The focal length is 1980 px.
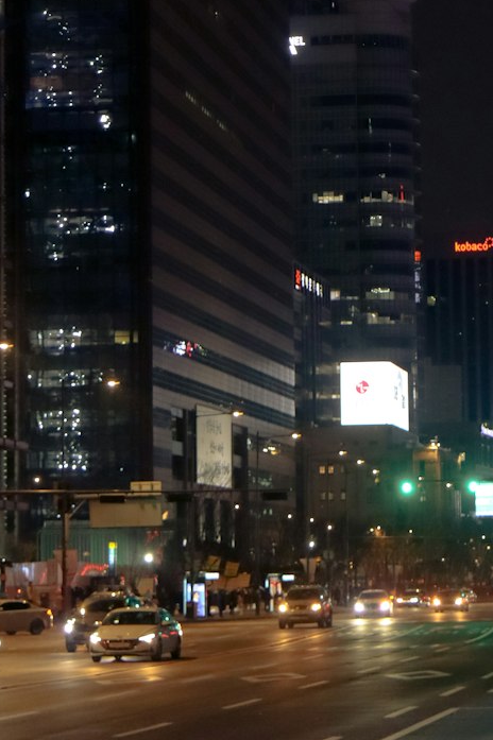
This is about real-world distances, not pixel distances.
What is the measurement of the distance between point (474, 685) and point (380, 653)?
14556mm

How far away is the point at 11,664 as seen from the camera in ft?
167

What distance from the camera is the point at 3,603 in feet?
249

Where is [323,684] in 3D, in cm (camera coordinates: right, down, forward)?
(142, 576, 3666)

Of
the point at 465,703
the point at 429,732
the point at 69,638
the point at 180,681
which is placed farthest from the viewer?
the point at 69,638

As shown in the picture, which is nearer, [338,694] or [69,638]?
[338,694]

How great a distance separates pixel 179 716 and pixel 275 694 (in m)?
4.79

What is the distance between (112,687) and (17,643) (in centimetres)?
3006

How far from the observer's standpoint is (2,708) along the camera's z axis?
3247 centimetres

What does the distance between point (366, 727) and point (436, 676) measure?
40.7ft

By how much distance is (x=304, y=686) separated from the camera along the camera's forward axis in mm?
36168

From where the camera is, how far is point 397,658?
46.4 m

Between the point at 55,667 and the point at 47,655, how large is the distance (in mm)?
8635

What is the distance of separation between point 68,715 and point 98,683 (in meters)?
9.74

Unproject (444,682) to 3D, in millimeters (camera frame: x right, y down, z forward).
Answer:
(3611, 5672, 36270)

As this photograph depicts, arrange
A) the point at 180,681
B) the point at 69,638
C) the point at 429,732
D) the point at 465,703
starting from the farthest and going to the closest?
the point at 69,638 > the point at 180,681 > the point at 465,703 > the point at 429,732

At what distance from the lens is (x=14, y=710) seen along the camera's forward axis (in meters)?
31.7

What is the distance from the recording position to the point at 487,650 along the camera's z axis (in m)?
50.8

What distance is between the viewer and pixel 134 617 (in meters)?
50.6

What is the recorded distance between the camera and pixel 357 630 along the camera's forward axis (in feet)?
234

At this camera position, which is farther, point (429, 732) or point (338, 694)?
point (338, 694)

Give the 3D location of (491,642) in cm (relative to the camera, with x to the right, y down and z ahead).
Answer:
(692, 770, 5619)
